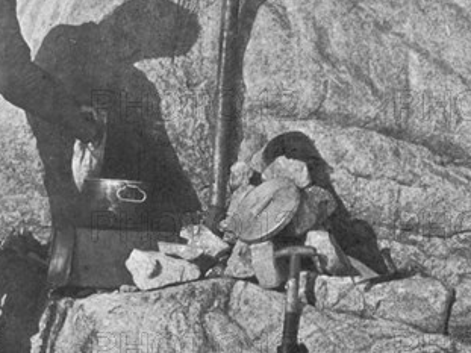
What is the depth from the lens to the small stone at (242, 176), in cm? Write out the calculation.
Edges: (238, 161), (238, 190)
Real size parallel to the image plane ≈ 17.8 cm
Size in pixels = 190 - 161 = 29 px
Focal length ≈ 1190 px
Depth = focal length × real size / size in pixels = 1190 × 17.8 / 29 = 730.4 cm
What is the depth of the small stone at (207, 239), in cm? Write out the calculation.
Edges: (181, 229), (228, 251)
Real size parallel to the image plane ≈ 30.4 cm
Size in pixels = √((228 - 181)² + (251 - 229)²) = 52 px
Depth = focal length × real size / size in pixels = 1190 × 30.4 / 52 = 695.7 cm
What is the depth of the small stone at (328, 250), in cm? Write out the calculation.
Edges: (314, 230), (341, 276)
Real size parallel to the image plane ≈ 30.5 cm
Size in pixels = √((341 - 314)² + (276 - 230)²) = 53 px
Depth = focal length × real size / size in pixels = 1190 × 30.5 / 53 = 684.8 cm
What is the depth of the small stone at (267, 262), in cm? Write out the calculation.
Edges: (268, 241), (268, 289)
Real size parallel to the image plane ≈ 27.0 cm
Size in pixels = 289 - 241 = 48 px
Depth = focal length × real size / size in pixels = 1190 × 27.0 / 48 = 669.4 cm
